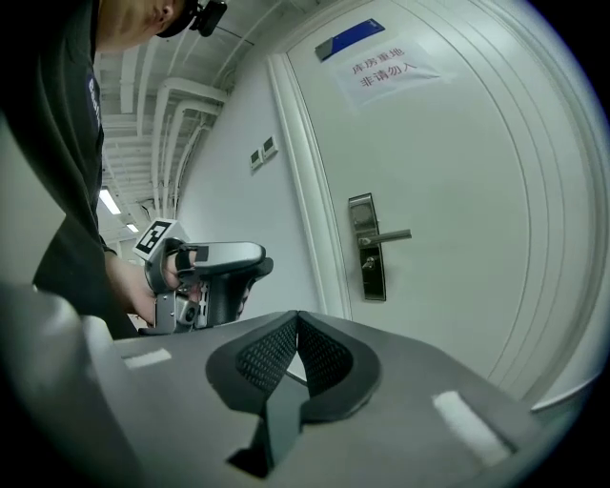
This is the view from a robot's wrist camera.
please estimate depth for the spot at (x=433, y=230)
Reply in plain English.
The range from the camera to the spot at (x=433, y=230) is 30.3 cm.

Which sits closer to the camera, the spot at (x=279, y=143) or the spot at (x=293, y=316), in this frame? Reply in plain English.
Of the spot at (x=279, y=143) and the spot at (x=293, y=316), the lower depth value goes to the spot at (x=293, y=316).

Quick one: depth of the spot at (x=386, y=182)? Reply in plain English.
The distance between the lens and the spot at (x=386, y=182) is 35.4 cm.

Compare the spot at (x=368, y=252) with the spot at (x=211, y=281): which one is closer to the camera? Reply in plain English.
In the comparison between the spot at (x=368, y=252) and the spot at (x=211, y=281), the closer to the camera is the spot at (x=211, y=281).

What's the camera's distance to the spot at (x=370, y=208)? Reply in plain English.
The camera sees the spot at (x=370, y=208) at a depth of 38.8 cm.

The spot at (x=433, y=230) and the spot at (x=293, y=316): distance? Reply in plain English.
The distance separating the spot at (x=433, y=230) and the spot at (x=293, y=316) is roughly 41.1 cm.

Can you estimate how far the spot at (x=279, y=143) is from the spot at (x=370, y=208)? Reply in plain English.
Taking depth into account, the spot at (x=370, y=208) and the spot at (x=279, y=143) are 46.6 cm apart.

